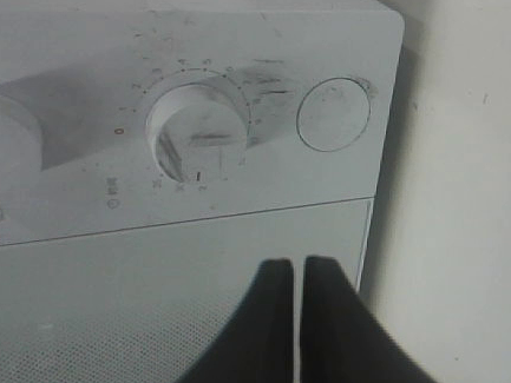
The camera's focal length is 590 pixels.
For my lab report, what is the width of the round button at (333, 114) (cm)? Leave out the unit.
3.5
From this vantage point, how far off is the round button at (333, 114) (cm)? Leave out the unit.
26.0
